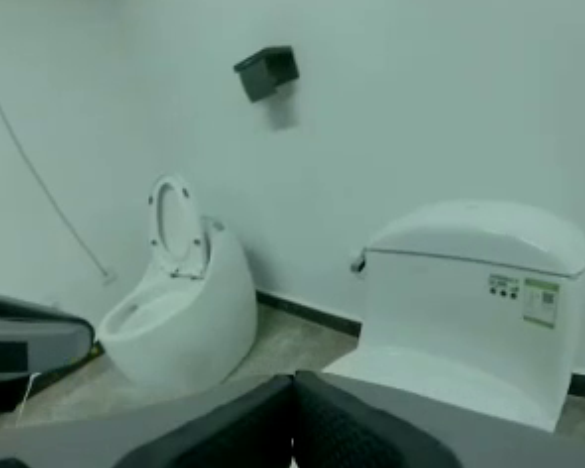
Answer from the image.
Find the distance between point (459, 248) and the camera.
42.6 centimetres.
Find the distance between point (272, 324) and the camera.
136.9 centimetres.
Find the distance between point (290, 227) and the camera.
113.8 centimetres.
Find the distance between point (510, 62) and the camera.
46.1 centimetres.
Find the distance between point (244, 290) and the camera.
116.7 centimetres.
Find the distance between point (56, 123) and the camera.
125.5 centimetres.
